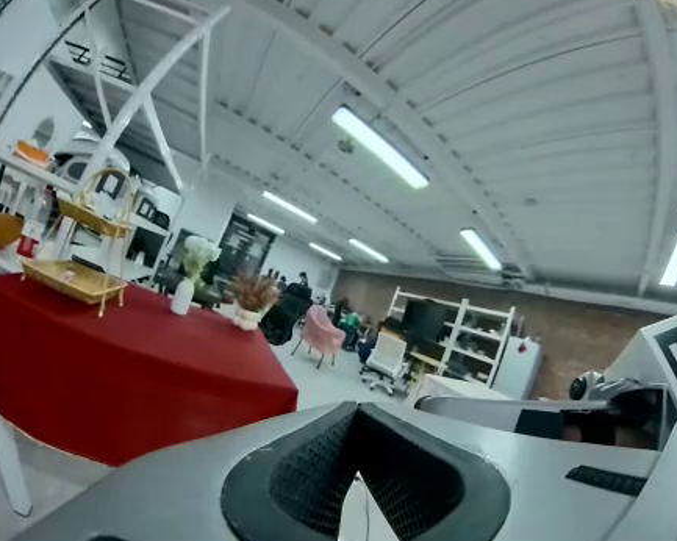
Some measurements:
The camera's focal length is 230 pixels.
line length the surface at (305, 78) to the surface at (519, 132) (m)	2.07
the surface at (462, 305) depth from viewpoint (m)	4.20
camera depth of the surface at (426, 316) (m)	4.71
